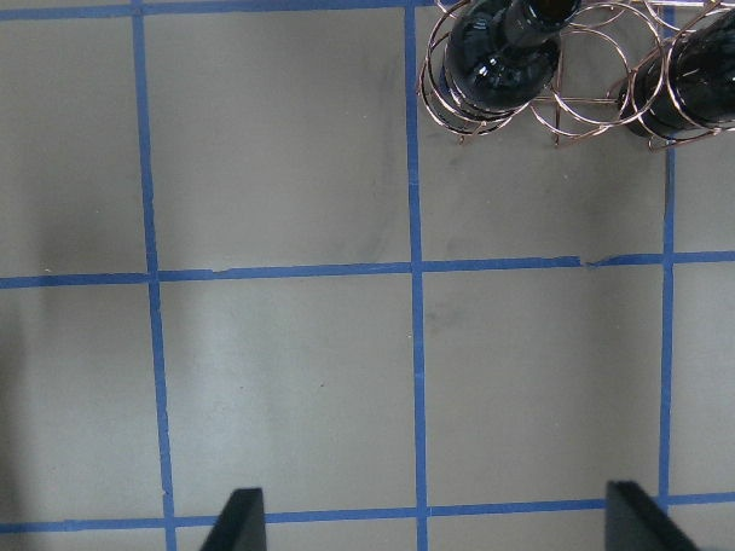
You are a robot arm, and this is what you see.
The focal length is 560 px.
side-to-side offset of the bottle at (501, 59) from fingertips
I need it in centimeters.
Right 5.3 cm.
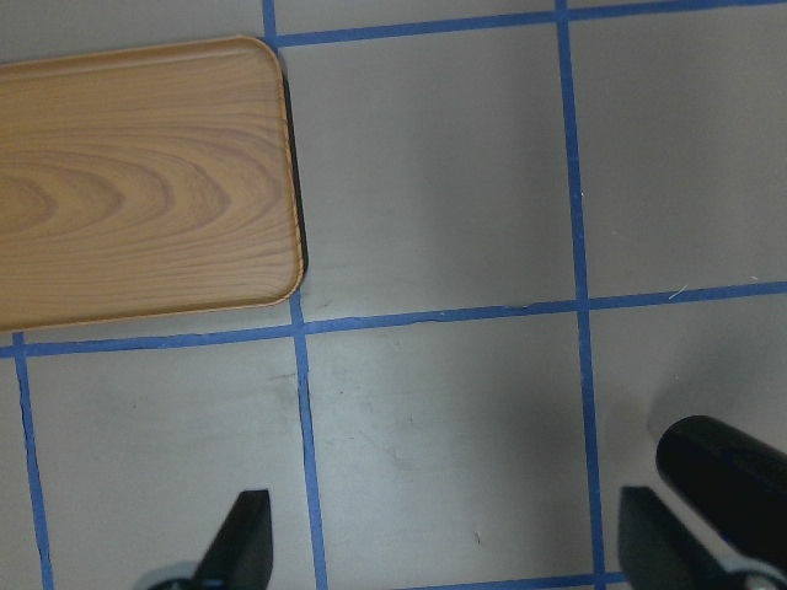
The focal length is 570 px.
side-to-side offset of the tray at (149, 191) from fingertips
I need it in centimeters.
Left 22.2 cm.
